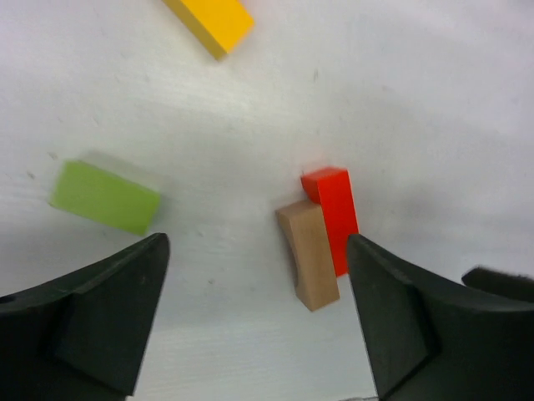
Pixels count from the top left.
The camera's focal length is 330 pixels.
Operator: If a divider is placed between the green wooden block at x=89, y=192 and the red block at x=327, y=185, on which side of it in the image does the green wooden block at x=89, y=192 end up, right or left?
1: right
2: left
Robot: 2
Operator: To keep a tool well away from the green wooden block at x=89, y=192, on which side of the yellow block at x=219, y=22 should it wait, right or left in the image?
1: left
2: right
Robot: 2
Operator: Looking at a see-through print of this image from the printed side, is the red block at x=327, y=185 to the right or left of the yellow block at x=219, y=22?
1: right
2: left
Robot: 1
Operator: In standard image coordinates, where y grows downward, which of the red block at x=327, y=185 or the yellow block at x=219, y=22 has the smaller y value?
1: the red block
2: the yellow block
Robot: 2
